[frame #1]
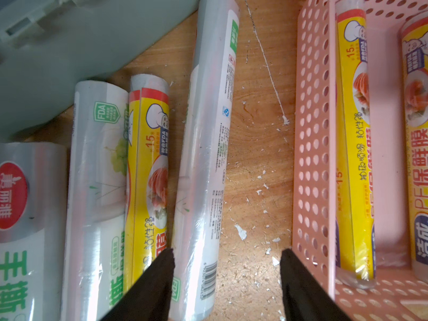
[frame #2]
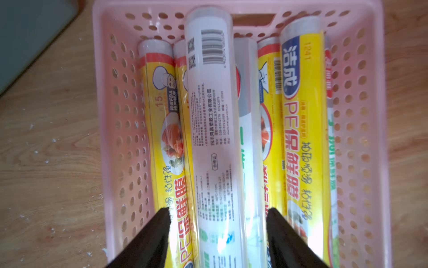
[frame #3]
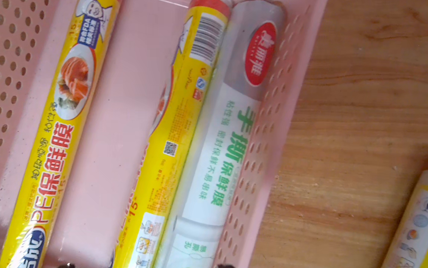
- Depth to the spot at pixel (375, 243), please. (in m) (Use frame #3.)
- about 0.282 m
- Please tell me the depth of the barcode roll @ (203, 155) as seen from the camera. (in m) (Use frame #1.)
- about 0.172 m
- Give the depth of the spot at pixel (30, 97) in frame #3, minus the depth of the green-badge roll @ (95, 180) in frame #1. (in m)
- 0.078 m
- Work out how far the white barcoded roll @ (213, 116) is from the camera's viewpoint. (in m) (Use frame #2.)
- about 0.126 m
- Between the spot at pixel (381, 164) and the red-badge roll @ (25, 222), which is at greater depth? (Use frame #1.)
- the spot at pixel (381, 164)
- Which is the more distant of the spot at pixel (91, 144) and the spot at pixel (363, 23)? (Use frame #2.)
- the spot at pixel (91, 144)
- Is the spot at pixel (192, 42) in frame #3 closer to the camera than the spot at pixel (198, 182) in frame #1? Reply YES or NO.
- NO
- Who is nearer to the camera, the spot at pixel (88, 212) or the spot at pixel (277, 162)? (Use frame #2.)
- the spot at pixel (277, 162)
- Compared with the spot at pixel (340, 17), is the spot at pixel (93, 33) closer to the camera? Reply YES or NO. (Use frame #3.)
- YES
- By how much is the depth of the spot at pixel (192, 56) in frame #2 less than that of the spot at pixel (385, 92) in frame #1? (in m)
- 0.100 m
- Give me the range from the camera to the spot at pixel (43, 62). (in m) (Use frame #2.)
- about 0.195 m
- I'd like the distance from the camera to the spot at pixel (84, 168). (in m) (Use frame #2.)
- about 0.201 m
